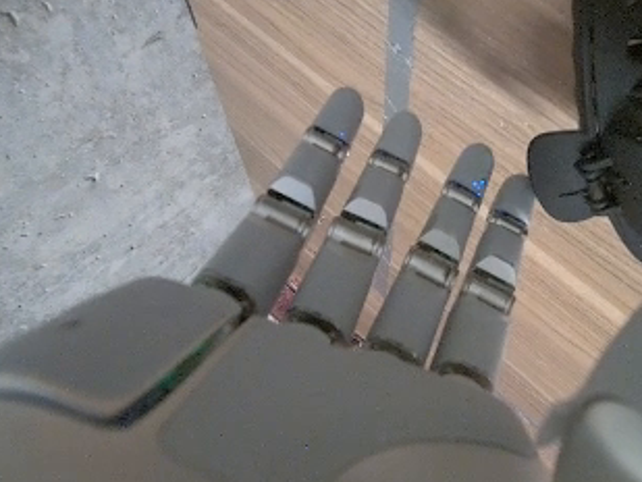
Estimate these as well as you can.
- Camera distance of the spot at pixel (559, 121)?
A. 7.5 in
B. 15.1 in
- A
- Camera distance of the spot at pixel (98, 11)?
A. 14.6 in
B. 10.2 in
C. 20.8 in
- A
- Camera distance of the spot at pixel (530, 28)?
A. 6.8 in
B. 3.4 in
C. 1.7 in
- A
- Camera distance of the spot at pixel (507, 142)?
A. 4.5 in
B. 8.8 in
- B
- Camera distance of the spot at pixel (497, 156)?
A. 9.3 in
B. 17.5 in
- A
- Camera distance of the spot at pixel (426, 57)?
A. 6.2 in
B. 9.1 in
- B
